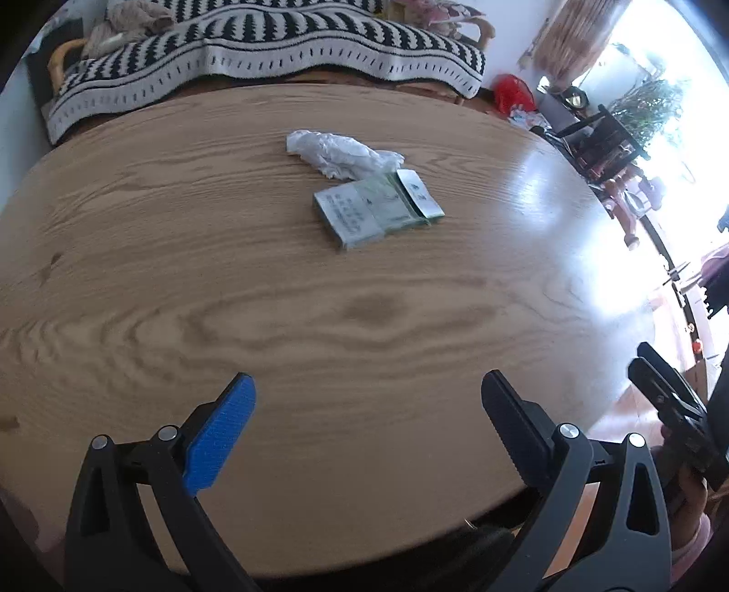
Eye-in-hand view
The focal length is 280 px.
Query: How far is the bench @ x=136, y=227 from the flat green-and-white packet @ x=375, y=210 in cm?
Result: 21 centimetres
Query: the depth at point x=458, y=307 in cm?
Result: 21 centimetres
Query: What's the distance from my viewpoint to the crumpled white tissue @ x=342, y=152 in cm?
Result: 23 centimetres
